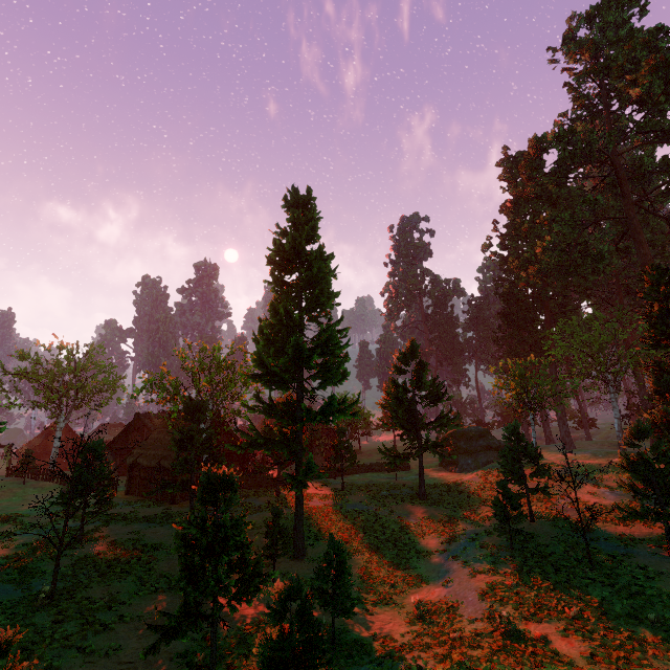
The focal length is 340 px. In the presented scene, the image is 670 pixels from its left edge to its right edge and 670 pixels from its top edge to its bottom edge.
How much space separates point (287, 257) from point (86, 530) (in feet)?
77.1

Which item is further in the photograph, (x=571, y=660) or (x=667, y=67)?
(x=667, y=67)

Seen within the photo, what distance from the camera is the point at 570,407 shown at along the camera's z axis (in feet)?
219

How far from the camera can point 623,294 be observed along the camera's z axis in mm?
48969

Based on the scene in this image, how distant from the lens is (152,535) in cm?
2175

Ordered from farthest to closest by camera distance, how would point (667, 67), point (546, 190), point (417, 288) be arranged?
point (417, 288) > point (546, 190) > point (667, 67)

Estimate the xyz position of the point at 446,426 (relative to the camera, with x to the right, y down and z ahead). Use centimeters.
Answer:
(998, 820, 3000)

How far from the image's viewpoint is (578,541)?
58.9ft

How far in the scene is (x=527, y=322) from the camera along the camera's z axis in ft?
167

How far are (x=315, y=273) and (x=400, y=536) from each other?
745 inches

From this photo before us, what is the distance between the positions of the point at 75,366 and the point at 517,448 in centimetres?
4750

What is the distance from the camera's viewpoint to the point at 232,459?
115ft

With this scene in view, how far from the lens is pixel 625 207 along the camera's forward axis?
119ft

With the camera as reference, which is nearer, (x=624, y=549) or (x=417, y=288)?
(x=624, y=549)

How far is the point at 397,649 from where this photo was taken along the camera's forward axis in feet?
38.7

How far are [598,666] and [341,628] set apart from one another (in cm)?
886

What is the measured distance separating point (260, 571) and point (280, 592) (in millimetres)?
5220

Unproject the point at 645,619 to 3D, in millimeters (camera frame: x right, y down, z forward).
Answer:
(10938, 10016, 11805)

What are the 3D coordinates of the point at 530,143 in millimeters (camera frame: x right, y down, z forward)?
(21874, -21405, 37531)

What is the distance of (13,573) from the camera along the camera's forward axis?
640 inches

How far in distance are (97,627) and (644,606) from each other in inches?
800

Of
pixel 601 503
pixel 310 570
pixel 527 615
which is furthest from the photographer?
pixel 601 503

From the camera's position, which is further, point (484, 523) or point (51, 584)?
point (484, 523)
